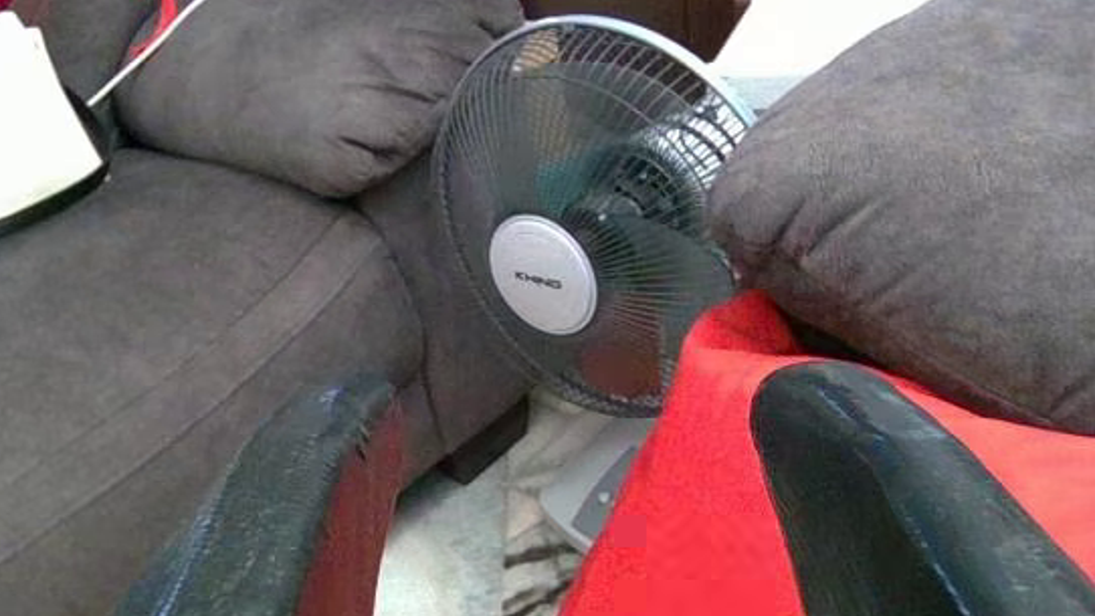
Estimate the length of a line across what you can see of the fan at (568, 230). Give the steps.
Actual size ≈ 27.6 cm
Edge pixels: (503, 336), (683, 48)
Size in the image = √((683 − 503)² + (336 − 48)²) = 340 px
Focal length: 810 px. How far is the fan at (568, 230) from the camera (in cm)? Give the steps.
Depth = focal length × actual size ÷ size in the image = 810 × 27.6 ÷ 340 = 65.8 cm
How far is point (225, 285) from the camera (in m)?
0.69
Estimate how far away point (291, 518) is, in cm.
6.7
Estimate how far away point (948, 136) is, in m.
0.35
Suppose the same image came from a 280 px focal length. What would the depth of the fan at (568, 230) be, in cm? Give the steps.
Depth = focal length × actual size ÷ size in the image = 280 × 27.6 ÷ 340 = 22.7 cm
